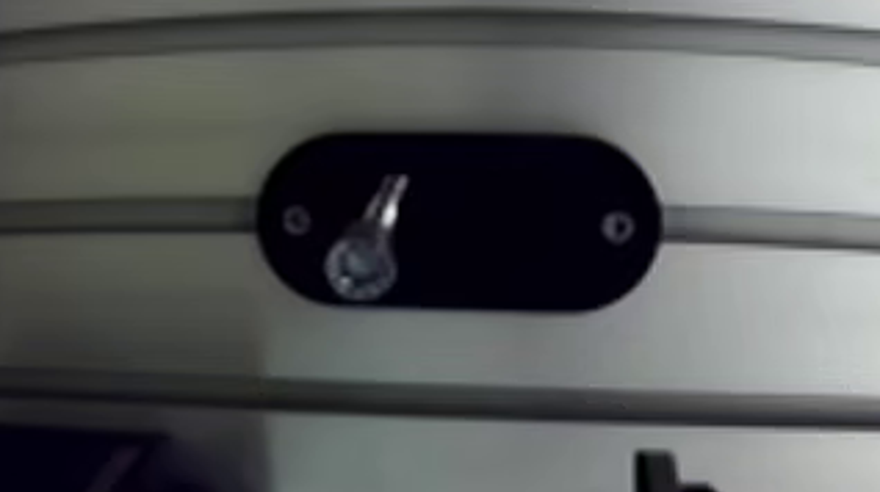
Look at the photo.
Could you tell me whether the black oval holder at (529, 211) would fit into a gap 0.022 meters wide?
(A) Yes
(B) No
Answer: B
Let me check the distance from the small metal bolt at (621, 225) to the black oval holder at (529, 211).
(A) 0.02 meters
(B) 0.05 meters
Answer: A
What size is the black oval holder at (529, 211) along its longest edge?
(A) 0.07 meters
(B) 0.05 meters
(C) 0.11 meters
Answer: C
